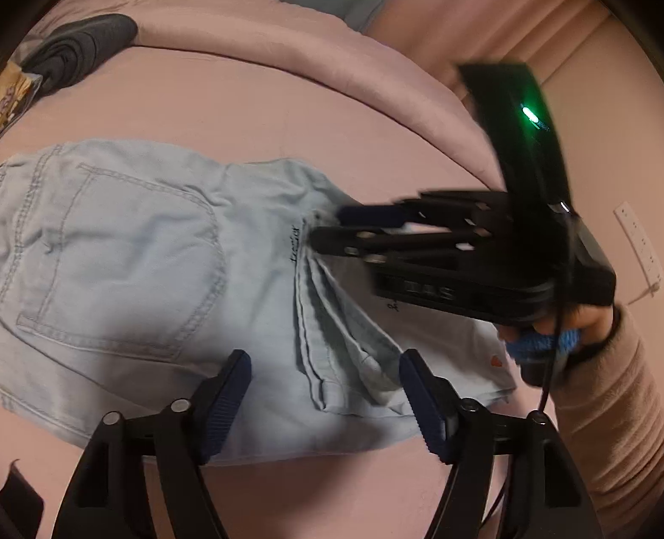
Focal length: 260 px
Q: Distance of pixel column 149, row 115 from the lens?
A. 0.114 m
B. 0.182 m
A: B
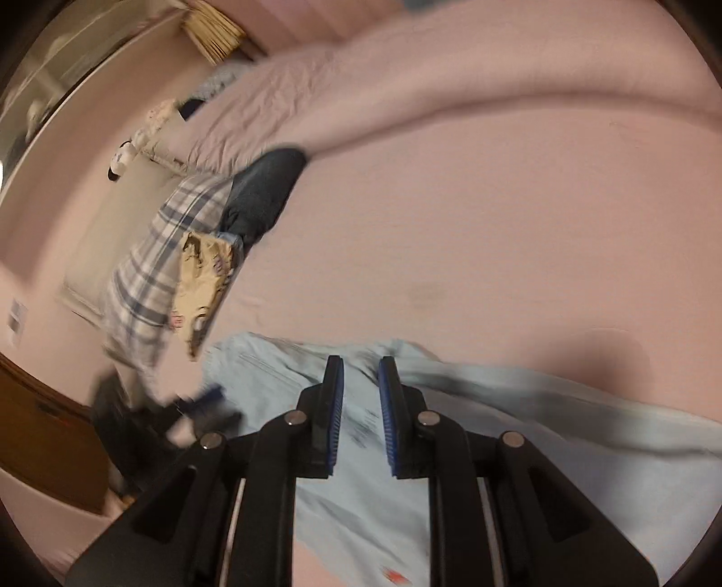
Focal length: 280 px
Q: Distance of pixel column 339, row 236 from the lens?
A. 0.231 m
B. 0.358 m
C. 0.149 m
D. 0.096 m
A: B
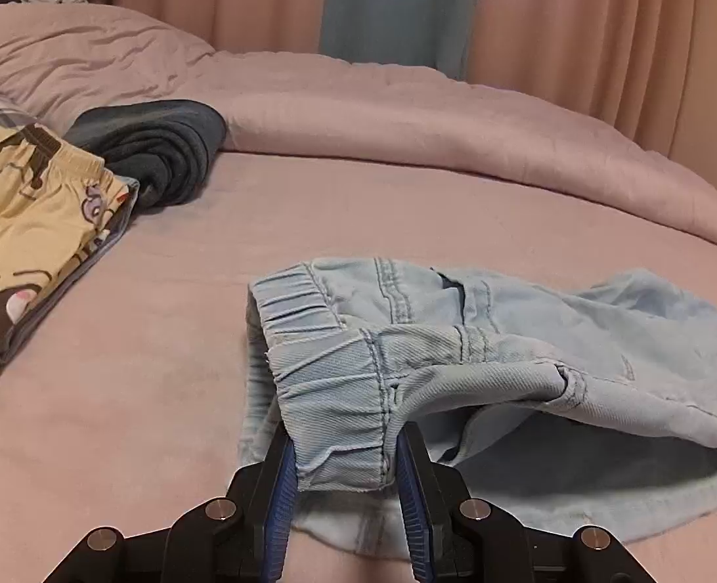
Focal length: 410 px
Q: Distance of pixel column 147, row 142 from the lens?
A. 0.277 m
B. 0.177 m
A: A
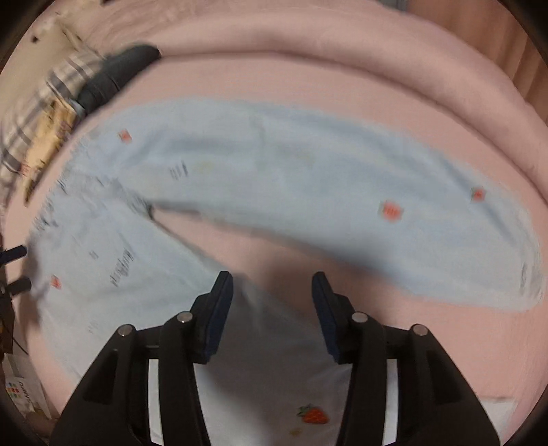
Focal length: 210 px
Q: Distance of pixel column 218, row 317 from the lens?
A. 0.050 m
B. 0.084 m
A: B
